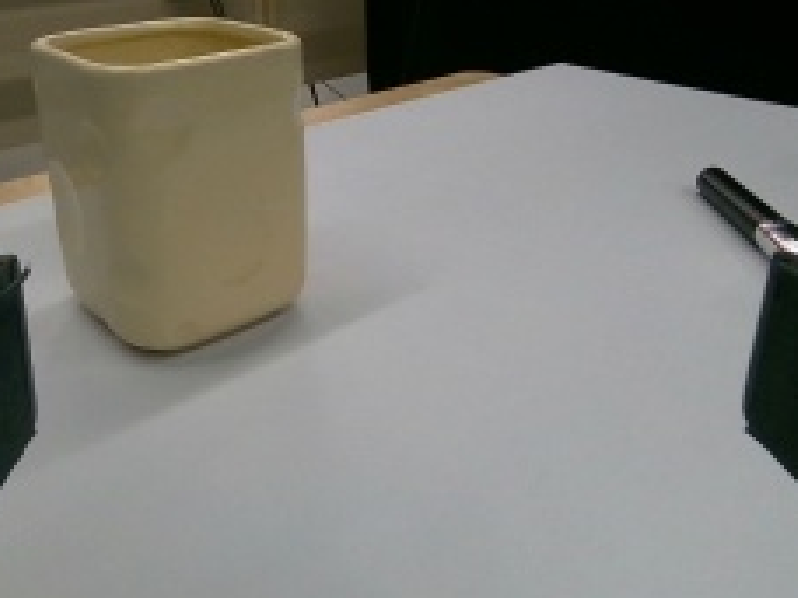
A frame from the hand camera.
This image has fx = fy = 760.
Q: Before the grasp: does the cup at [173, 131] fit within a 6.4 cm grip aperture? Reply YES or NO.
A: NO
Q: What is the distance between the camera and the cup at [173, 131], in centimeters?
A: approximately 24.5 cm
